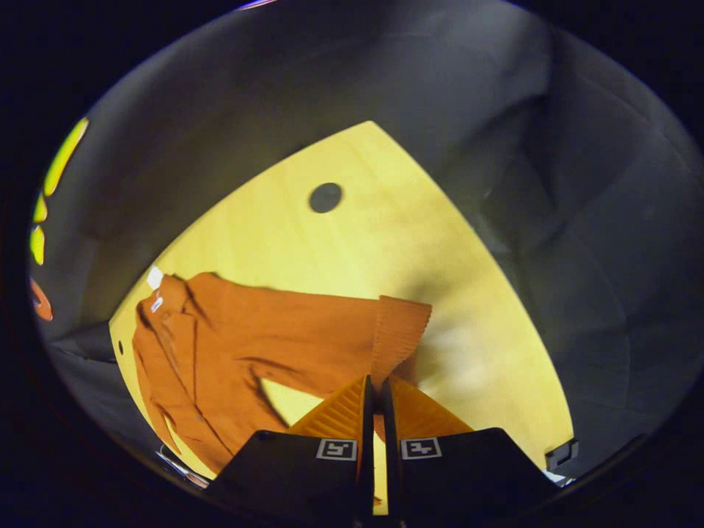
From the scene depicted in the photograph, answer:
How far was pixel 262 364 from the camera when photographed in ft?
0.903

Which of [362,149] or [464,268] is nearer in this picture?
[464,268]

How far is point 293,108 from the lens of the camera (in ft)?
0.912

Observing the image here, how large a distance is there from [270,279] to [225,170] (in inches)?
9.60

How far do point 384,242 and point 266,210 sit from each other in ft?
0.684

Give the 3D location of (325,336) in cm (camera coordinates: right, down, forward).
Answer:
(-3.3, 9.8, 26.7)

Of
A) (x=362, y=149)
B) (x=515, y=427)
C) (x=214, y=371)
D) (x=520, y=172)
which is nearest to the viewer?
(x=515, y=427)

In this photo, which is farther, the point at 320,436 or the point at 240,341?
the point at 240,341

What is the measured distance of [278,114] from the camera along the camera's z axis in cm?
28.0

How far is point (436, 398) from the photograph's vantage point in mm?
203

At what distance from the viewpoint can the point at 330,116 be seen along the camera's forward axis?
12.74 inches

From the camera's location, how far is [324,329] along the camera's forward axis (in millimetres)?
269

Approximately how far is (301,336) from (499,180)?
2.288 ft

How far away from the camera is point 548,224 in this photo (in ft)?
1.505

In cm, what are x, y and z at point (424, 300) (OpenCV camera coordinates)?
(7.8, 4.5, 24.4)

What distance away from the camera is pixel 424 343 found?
0.228 m

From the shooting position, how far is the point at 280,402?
0.250 m

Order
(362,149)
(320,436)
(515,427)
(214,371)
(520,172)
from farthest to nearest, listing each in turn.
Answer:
1. (520,172)
2. (362,149)
3. (214,371)
4. (515,427)
5. (320,436)

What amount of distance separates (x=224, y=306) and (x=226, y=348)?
73 mm

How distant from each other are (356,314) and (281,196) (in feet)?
0.800

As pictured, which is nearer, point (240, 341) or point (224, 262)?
point (240, 341)

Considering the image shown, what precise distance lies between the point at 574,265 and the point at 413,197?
505 millimetres

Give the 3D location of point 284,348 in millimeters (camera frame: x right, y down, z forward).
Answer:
(-89, 121, 275)
